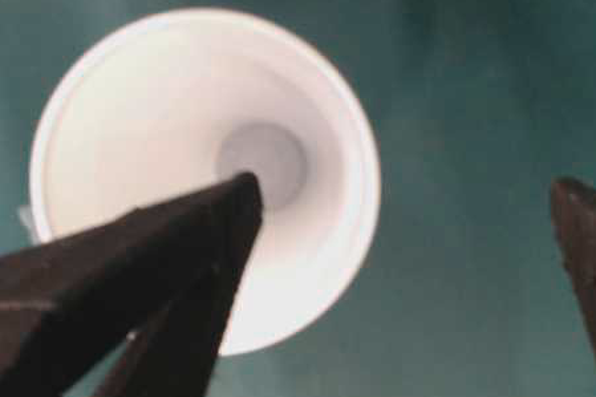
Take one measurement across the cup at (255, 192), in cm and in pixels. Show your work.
Physical span ≈ 8.2 cm
Endpoints: (65, 74), (364, 260)
Span in the image = √((364 - 65)² + (260 - 74)²) = 352 px
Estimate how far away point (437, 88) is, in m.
0.277
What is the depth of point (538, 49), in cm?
27.8
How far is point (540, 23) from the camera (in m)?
0.277
